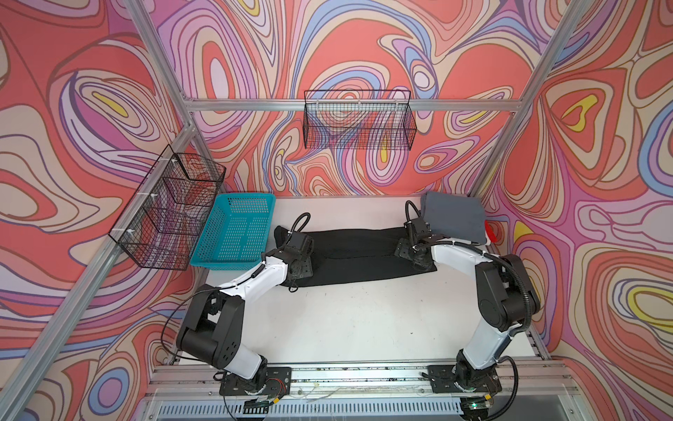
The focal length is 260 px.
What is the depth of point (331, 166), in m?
1.170
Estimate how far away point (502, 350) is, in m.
0.568
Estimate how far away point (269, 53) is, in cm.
83.4
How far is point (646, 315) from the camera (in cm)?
56.2
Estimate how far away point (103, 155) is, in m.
0.618
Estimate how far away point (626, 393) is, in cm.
60.5
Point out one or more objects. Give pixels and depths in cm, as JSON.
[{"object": "teal plastic basket", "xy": [233, 231], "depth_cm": 111.2}, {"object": "aluminium frame crossbar", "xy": [190, 104], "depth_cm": 91.1}, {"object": "aluminium base rail", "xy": [164, 381], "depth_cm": 75.8}, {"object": "red folded t shirt", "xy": [492, 235], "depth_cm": 106.8}]
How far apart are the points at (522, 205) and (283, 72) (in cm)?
97.2
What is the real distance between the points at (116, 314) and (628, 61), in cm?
137.6
